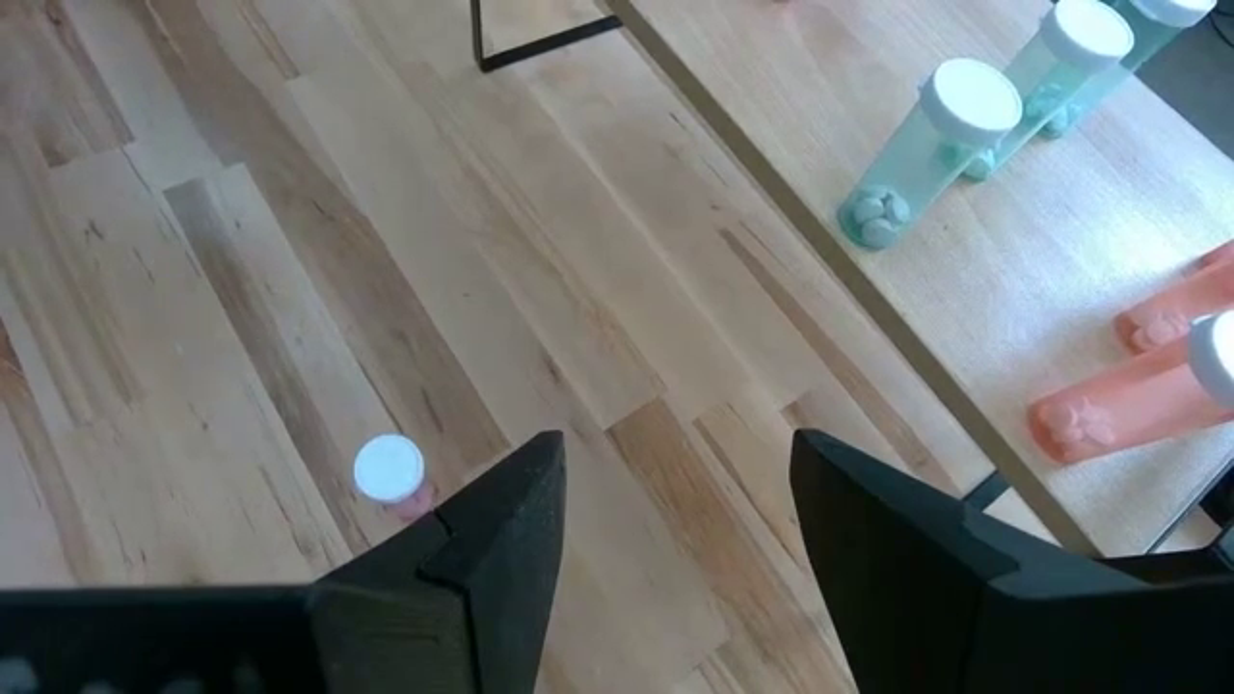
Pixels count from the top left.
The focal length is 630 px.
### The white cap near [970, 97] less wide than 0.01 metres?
No

